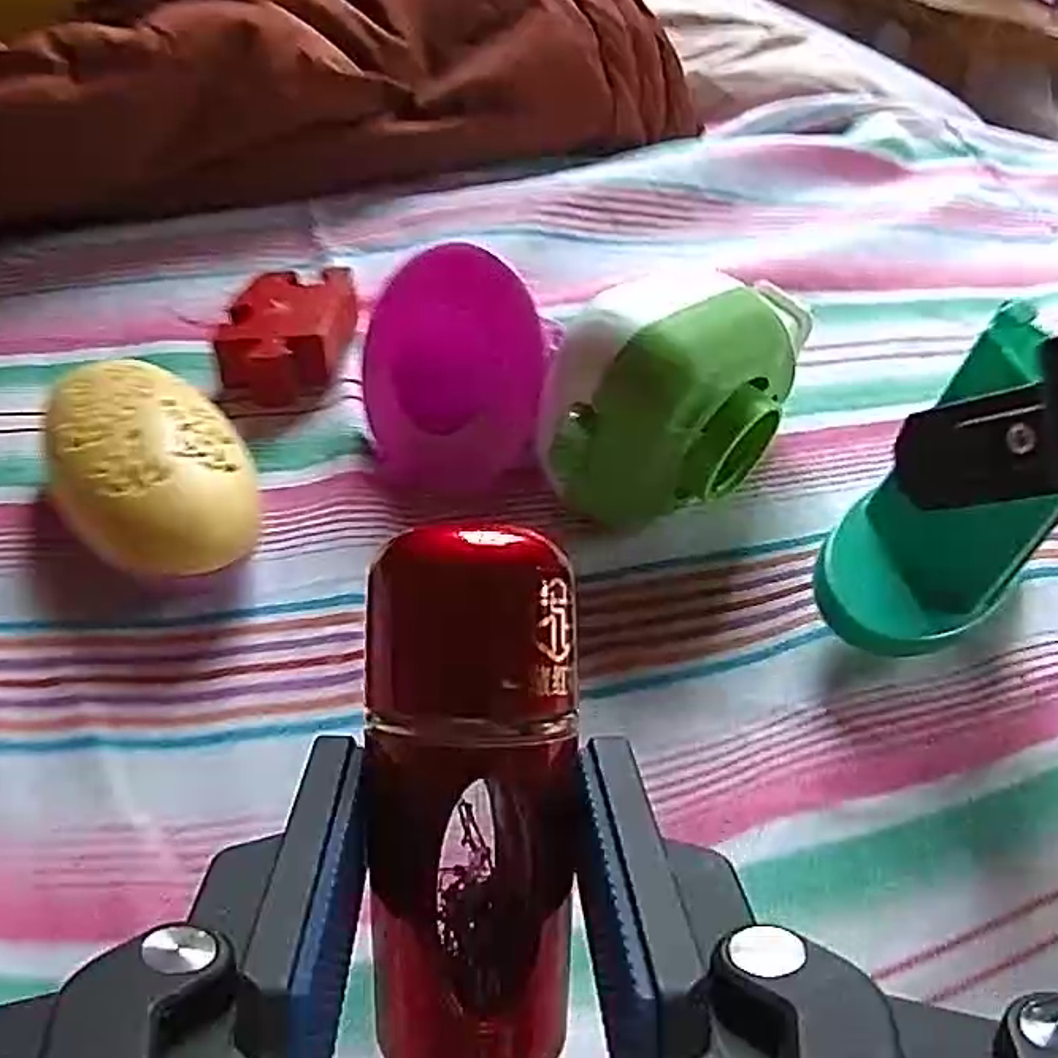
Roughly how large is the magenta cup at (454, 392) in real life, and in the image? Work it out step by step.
Actual size ≈ 5.5 cm
Opposite edges: (447, 492), (466, 242)
Size in pixels = sqrt((466 - 447)^2 + (492 - 242)^2) = 251 px
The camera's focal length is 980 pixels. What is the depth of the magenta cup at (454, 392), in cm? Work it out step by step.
Depth = focal length * actual size / size in pixels = 980 * 5.5 / 251 = 21.5 cm
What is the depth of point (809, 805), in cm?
15.7
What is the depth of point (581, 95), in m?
0.372
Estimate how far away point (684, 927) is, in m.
0.080
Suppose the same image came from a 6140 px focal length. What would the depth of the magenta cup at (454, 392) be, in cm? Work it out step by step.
Depth = focal length * actual size / size in pixels = 6140 * 5.5 / 251 = 134.5 cm
